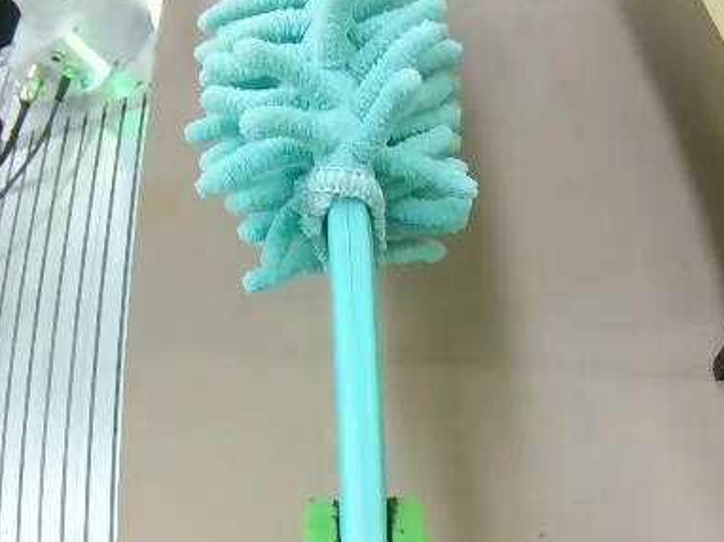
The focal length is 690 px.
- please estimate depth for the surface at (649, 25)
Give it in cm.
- approximately 45.5 cm
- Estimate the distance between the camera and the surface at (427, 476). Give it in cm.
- approximately 38.2 cm
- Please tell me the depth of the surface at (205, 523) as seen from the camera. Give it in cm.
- approximately 41.9 cm
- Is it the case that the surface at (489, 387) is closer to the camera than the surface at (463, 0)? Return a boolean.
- true
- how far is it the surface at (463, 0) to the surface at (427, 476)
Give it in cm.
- approximately 36.7 cm
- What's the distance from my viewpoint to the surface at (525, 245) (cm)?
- approximately 42.0 cm
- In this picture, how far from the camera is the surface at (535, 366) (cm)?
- approximately 38.6 cm
